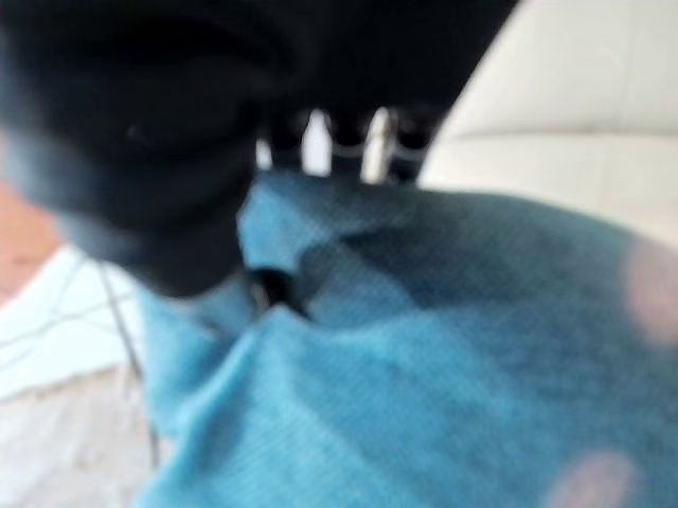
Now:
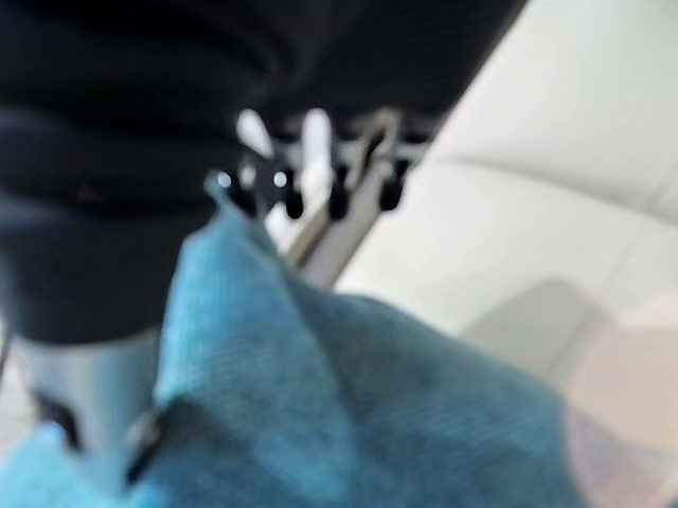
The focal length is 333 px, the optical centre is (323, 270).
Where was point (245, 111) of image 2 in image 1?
on the gripper
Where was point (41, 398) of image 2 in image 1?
moved
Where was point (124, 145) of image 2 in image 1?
on the gripper
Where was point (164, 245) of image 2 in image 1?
on the gripper
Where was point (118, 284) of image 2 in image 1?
on the gripper
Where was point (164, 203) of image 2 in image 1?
on the gripper
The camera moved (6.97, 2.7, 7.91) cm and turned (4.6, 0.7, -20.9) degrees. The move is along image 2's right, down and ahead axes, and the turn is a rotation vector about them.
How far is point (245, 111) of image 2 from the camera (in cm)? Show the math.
Match in image 1: it moves with the camera, so can't triangulate
Estimated depth ≈ 5.8 cm
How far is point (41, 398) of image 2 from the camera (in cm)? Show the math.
Match in image 1: it moved, so can't triangulate
Estimated depth ≈ 7.9 cm
